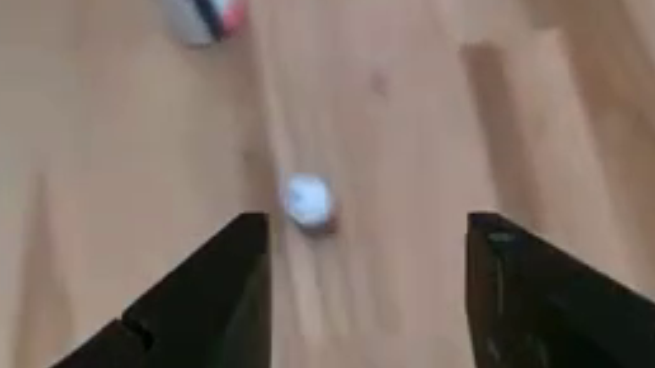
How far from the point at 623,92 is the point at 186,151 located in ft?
0.62

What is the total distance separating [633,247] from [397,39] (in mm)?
130

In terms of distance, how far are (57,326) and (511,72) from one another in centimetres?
22.0

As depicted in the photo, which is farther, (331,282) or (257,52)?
(257,52)

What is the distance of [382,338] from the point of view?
0.33m

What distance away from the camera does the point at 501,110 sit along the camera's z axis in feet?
1.15

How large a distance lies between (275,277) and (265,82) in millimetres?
86

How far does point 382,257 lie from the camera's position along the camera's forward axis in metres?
0.34

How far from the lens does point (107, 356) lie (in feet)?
0.22

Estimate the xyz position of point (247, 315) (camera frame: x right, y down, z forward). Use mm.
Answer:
(-8, 13, 84)

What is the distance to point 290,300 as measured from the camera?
1.110 ft

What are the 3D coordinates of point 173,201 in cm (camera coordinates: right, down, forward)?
(-6.6, 0.7, 35.3)

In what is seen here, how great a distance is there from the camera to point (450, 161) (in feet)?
1.14

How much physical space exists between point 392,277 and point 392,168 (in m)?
0.04

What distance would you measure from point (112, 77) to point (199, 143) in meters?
0.05

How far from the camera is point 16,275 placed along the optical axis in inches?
13.81

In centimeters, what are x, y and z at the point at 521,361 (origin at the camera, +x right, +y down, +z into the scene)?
(2.0, 1.8, 8.8)

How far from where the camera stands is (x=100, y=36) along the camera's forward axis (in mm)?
376

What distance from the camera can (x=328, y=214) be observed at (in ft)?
1.13

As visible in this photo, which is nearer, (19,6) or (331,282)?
(331,282)
